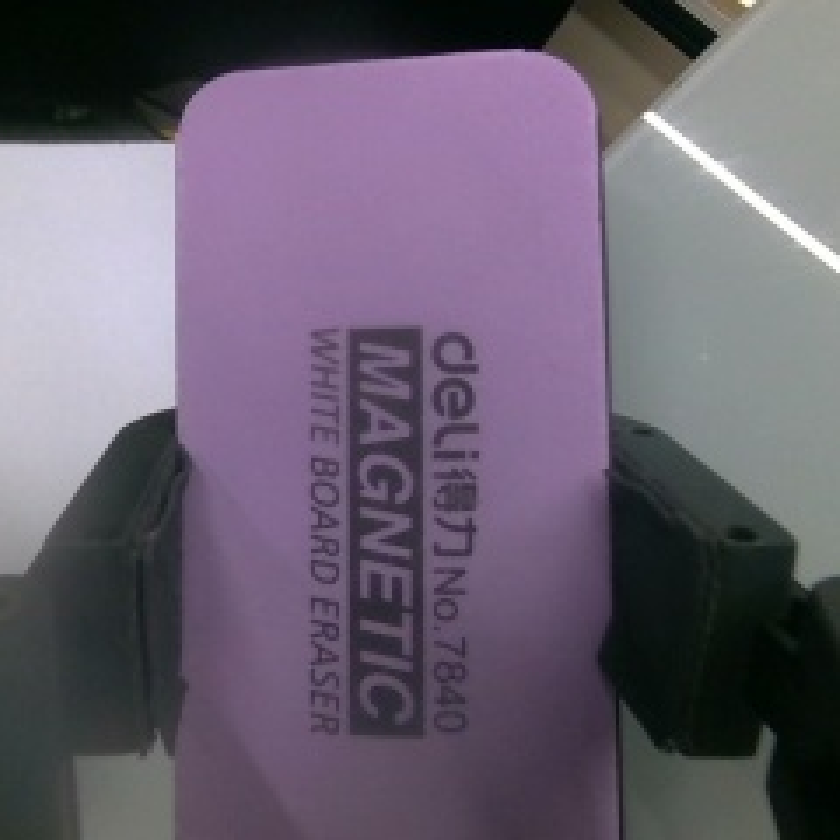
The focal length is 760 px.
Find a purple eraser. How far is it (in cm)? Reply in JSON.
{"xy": [393, 393], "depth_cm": 8.8}
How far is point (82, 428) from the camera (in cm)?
29.4
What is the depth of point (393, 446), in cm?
8.8
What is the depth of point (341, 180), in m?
0.089
